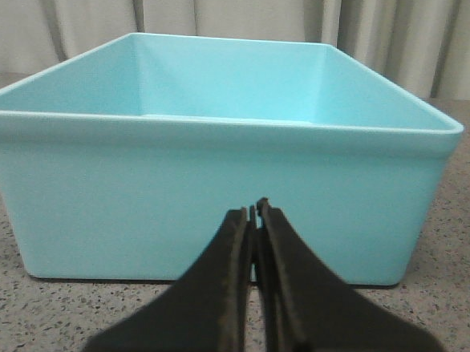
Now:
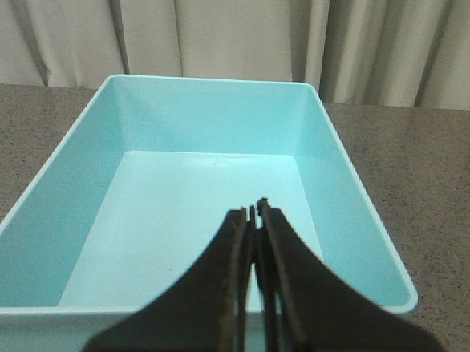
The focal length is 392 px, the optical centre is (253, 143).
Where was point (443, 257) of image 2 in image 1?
out of view
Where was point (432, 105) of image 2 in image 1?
[449, 97]
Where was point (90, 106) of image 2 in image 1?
[111, 42]
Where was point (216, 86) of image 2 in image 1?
[233, 45]
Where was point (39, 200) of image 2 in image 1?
[58, 82]
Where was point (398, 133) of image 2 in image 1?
hidden
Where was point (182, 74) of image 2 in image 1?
hidden
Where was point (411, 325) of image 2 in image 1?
on the gripper
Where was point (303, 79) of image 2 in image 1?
hidden
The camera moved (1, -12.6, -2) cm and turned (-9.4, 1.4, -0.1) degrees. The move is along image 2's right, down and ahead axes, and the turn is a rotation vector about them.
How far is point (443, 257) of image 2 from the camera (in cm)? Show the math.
In image 1: out of view, so can't triangulate
Depth: about 38.2 cm
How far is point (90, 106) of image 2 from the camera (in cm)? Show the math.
In image 1: (111, 42)
Lens distortion: small
Corrected for the turn = (111, 42) rotated by (9.4, -1.4, 0.1) degrees = (91, -32)
Shift in y = -32 - 106 = -138 px
Pixels from centre = -32 - 143 = -175 px
Depth = (focal length * move down - pixels from centre * move ahead) / shift = (392 * (-12.6) - (-175) * (-2)) / (-138) = (-4939.2 - 350) / (-138) = -5289.2 / (-138) = 38.3 cm
